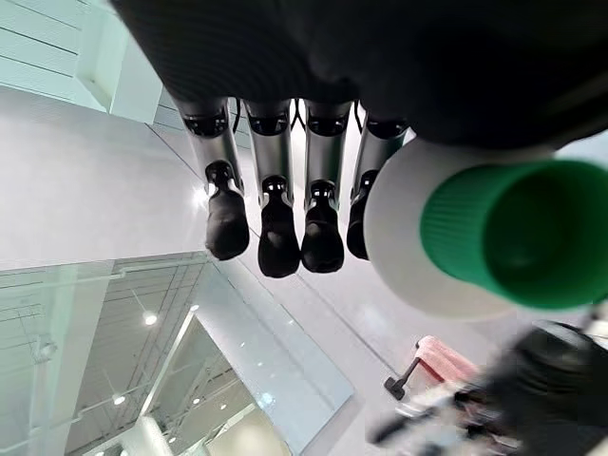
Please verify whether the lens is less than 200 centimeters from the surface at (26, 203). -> Yes.
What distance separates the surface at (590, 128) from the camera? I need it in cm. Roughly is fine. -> 4 centimeters.
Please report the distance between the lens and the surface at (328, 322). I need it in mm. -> 1350 millimeters.
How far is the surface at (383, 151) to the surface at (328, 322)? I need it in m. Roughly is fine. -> 1.30 meters.
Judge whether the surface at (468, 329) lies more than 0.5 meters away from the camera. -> Yes.
